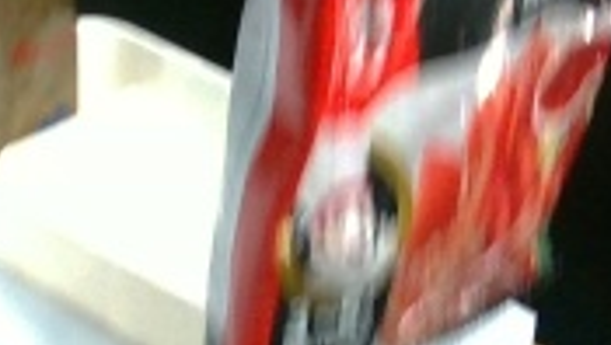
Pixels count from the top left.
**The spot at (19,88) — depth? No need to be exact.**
35 cm.

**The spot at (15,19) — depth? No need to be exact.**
34 cm.

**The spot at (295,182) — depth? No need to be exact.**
16 cm.

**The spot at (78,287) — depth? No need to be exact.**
35 cm.

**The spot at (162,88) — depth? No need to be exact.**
44 cm.

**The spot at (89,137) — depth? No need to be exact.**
41 cm.

